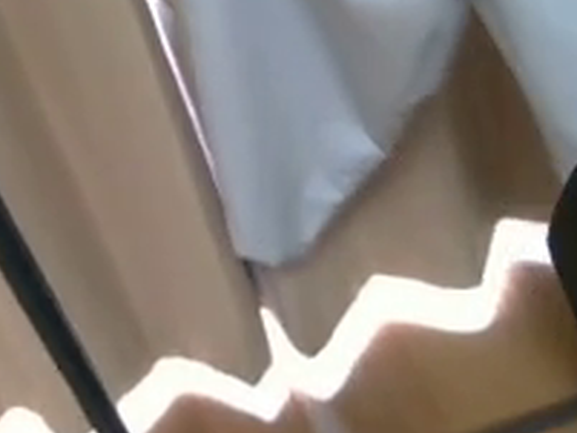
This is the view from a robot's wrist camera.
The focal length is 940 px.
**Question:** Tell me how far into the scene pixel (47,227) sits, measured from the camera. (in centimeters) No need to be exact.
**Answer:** 83 centimeters

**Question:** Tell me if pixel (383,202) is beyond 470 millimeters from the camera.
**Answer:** yep

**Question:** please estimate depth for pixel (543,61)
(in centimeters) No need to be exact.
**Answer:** 59 centimeters

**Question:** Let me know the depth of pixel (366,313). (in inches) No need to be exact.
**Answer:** 39 inches

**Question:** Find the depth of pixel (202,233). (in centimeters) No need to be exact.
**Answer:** 88 centimeters

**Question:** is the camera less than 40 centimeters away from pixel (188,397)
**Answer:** nope

